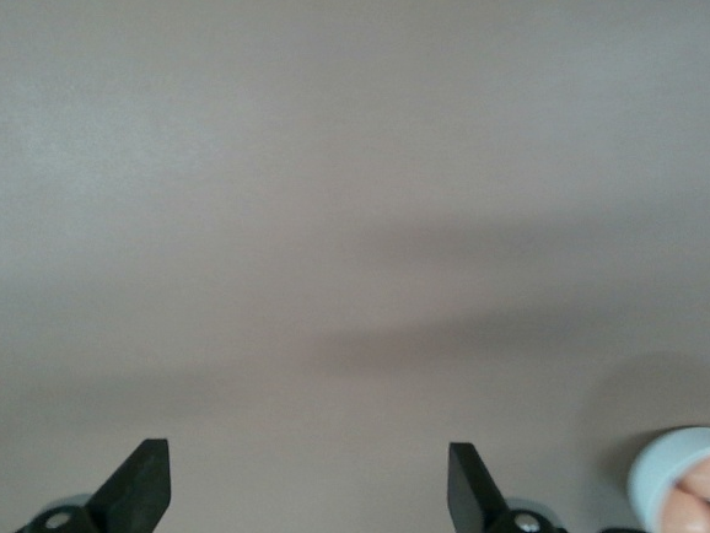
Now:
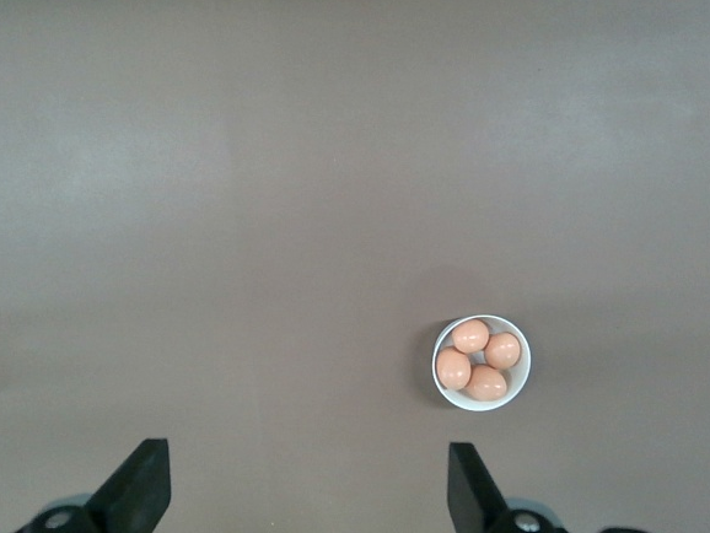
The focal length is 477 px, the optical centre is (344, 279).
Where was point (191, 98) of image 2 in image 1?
[267, 80]
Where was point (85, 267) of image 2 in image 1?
[95, 363]
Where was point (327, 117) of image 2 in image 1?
[502, 111]
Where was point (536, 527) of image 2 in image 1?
on the gripper
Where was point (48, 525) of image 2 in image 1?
on the gripper
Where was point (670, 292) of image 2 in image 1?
out of view
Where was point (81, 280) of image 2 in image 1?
[90, 384]
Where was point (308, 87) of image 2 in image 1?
[473, 59]
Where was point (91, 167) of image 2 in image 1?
[97, 202]
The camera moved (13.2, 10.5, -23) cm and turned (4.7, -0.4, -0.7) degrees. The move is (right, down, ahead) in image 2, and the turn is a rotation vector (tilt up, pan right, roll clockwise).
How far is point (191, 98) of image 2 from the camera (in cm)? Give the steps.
In image 1: (267, 80)
Lens distortion: small
Corrected for the turn = (267, 80) rotated by (-4.7, 0.4, 0.7) degrees = (275, 124)
Parallax in x = 275 - 191 = 84 px
Pixels from centre = 275 - 344 = -69 px
Depth = (focal length * move right - pixels from centre * move ahead) / parallax = (477 * 13.2 - (-69) * (-23)) / 84 = (6296.4 - 1587) / 84 = 4709.4 / 84 = 56.1 cm
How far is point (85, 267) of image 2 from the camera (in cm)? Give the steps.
In image 1: (95, 363)
Lens distortion: small
Corrected for the turn = (95, 363) rotated by (-4.7, 0.4, 0.7) degrees = (94, 401)
Parallax in y = 401 - 267 = 134 px
Pixels from centre = 401 - 279 = 122 px
Depth = (focal length * move down - pixels from centre * move ahead) / parallax = (477 * 10.5 - 122 * (-23)) / 134 = (5008.5 - (-2806)) / 134 = 7814.5 / 134 = 58.3 cm
